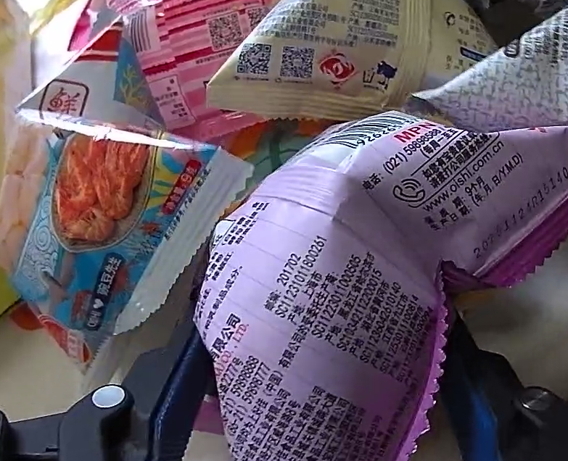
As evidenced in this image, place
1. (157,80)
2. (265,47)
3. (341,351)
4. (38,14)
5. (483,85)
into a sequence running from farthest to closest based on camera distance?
(38,14)
(157,80)
(265,47)
(483,85)
(341,351)

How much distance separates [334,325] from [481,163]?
45 millimetres

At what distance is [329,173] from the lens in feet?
0.290

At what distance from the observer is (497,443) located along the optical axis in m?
0.065

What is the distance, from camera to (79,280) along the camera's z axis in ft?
0.417

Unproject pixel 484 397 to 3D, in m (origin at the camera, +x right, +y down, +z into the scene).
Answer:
(0.037, 0.033, 0.075)

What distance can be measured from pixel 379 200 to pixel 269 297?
29mm

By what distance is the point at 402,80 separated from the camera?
132 millimetres

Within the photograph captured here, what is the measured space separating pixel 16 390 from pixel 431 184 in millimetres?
216

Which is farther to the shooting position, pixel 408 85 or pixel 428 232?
pixel 408 85

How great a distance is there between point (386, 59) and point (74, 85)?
0.352ft

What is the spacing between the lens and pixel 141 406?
7.9 centimetres

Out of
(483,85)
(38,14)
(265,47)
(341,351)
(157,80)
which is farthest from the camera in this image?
(38,14)

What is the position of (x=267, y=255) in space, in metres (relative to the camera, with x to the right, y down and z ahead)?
(-0.003, 0.005, 0.088)

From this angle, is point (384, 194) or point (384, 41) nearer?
point (384, 194)

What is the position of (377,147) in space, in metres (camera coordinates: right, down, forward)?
(0.019, -0.017, 0.089)

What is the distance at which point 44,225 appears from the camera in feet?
0.413

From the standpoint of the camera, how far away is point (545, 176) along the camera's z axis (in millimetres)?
84

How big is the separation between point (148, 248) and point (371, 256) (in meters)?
0.065

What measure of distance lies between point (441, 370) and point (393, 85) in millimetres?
89

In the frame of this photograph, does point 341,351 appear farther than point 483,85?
No

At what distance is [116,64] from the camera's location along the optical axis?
0.493ft

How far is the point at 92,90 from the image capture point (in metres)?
0.143
